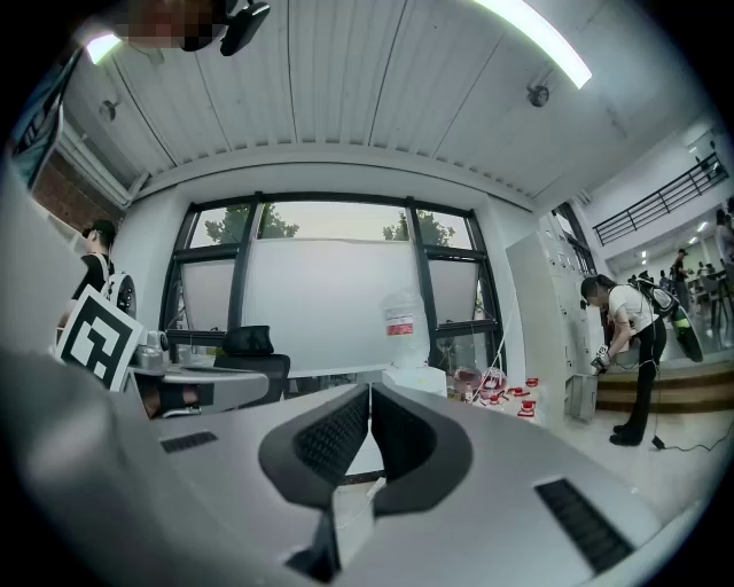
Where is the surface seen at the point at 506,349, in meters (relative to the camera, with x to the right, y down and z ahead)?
(1.455, 0.548, 1.542)

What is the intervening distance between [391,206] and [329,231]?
793 millimetres

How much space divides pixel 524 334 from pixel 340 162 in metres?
2.471

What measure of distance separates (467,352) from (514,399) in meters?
0.839

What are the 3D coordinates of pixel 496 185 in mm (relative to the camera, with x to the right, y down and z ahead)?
(1689, -1534, 1787)

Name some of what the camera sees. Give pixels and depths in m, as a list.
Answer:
- dispenser (415, 381): 0.828 m

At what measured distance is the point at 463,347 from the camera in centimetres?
181.1

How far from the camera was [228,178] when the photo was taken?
49.74 inches

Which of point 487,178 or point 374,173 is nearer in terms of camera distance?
point 374,173

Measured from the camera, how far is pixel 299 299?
1.434 metres

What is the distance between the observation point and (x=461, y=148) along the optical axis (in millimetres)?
1417

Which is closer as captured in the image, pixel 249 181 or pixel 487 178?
pixel 249 181

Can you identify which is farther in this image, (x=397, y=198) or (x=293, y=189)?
(x=397, y=198)

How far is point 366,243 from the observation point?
1.667 meters

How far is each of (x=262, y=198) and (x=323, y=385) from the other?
6.593ft

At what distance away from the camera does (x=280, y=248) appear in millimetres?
1495

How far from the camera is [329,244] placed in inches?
62.71

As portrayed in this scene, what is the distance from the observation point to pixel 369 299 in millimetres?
1546
